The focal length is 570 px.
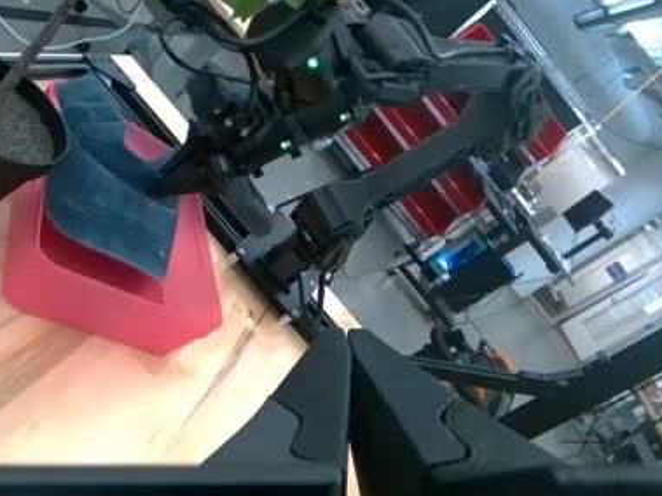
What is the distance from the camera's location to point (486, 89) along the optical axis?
618 mm

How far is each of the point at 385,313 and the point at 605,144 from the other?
226.8 centimetres

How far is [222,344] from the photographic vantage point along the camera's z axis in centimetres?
61.9

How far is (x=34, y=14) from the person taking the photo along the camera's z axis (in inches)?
98.51

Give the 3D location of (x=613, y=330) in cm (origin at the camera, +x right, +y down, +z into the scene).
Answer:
(213.5, 63.2, 439.2)

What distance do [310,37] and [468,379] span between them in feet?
1.633

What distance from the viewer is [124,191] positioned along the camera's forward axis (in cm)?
51.3

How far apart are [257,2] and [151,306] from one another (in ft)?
0.830

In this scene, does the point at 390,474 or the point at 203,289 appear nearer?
the point at 390,474

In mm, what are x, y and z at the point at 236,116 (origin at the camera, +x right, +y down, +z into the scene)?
(-80, -110, 473)

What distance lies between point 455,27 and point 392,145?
1036mm

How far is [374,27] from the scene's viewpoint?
0.501m

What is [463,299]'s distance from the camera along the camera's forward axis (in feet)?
12.814

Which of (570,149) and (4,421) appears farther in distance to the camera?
(570,149)

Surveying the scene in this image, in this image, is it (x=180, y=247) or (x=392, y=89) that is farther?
(x=180, y=247)

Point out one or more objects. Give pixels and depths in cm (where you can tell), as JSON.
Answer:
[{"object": "denim hat", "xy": [110, 194], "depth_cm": 49.8}, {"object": "red bin", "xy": [126, 282]}]

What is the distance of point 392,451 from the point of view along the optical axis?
0.073 m

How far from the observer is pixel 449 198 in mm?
4291
